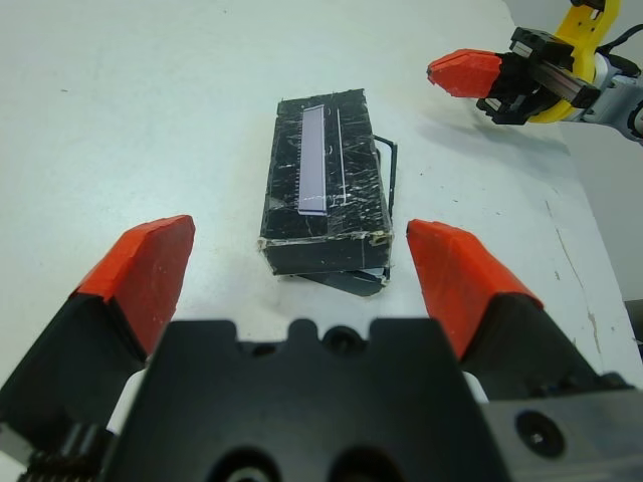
Query: Which is closer to the camera if you compare the spot at (425, 193) and the spot at (336, 71)?
A) the spot at (425, 193)
B) the spot at (336, 71)
Result: A
Query: What is the Euclidean distance between the spot at (336, 71) and the spot at (190, 288)?
A) 0.395 metres
B) 0.254 metres
Result: B
Query: What's the 3D distance the spot at (211, 44) to the spot at (570, 37)?
A) 0.720 metres
B) 0.288 metres
C) 0.455 metres
Result: B
